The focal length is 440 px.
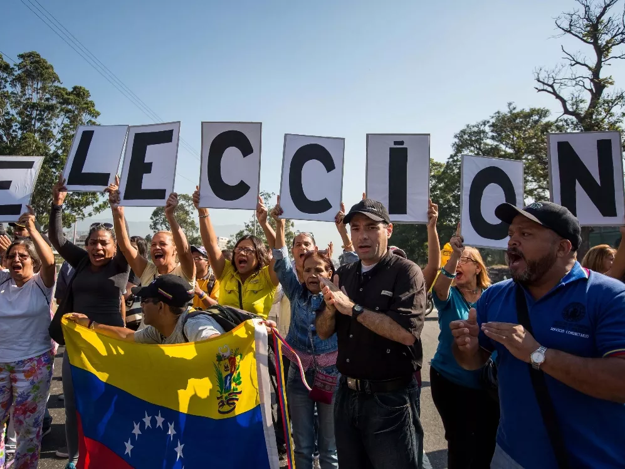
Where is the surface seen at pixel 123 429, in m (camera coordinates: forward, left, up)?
(3.02, 1.34, -1.37)

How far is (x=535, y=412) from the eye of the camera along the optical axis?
6.82 ft

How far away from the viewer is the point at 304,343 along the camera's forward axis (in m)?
3.75

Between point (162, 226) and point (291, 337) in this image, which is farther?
point (162, 226)

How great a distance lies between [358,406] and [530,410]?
1027mm

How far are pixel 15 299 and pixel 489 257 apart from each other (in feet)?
194

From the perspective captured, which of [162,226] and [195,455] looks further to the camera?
[162,226]

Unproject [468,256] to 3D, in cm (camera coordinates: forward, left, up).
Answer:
(382, -134, -19)

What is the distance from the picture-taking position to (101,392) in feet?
10.4

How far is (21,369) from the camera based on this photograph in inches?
144

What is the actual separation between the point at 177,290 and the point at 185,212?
152 feet

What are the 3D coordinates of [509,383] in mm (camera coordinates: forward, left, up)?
(2239, -991, -751)

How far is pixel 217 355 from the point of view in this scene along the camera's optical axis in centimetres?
281

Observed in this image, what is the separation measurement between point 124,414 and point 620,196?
4.82 m

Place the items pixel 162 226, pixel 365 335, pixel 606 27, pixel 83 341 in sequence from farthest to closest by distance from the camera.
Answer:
pixel 162 226 → pixel 606 27 → pixel 83 341 → pixel 365 335

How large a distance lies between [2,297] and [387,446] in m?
3.58

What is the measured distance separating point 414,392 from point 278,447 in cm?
239

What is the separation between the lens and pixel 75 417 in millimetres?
3867

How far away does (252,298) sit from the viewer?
4.33 m

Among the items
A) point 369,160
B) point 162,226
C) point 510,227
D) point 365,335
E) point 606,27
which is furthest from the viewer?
point 162,226

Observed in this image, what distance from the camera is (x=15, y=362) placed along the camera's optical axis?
3649 millimetres

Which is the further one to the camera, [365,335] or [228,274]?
[228,274]

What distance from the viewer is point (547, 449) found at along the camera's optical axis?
2.02 metres
